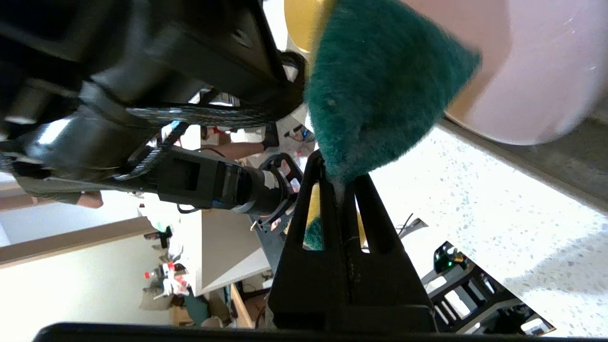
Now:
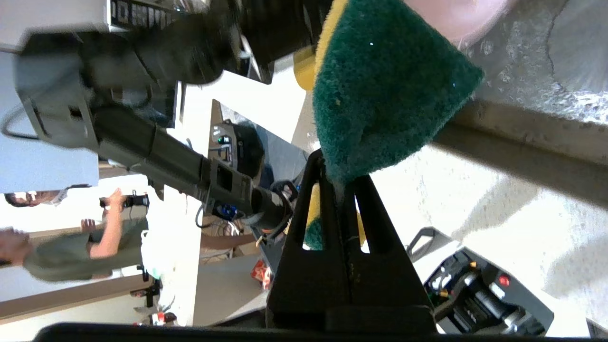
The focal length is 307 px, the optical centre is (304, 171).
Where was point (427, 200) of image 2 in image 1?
[471, 228]
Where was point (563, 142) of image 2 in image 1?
out of view
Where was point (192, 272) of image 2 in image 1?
[196, 228]
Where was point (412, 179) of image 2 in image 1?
[450, 195]
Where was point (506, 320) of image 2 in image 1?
hidden
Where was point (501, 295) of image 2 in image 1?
hidden
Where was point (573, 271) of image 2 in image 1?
out of view
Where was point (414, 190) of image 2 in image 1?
[452, 210]
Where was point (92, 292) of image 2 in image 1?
[111, 232]
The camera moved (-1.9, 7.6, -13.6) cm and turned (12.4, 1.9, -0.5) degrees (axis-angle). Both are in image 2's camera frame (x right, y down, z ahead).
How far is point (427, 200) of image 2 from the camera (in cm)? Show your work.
Same point in image 1: (471, 228)
Lens distortion: small
Corrected for the turn = (471, 228) rotated by (-12.4, -1.9, 0.5) degrees = (468, 301)
Shift in y = 301 - 200 = 101 px
Pixels from centre = 301 - 171 = 130 px
Depth = (focal length * move down - pixels from centre * move ahead) / shift = (307 * 7.6 - 130 * (-13.6)) / 101 = (2333.2 - (-1768)) / 101 = 4101.2 / 101 = 40.6 cm
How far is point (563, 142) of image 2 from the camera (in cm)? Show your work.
Same point in image 1: out of view, so can't triangulate
Depth: about 43.5 cm
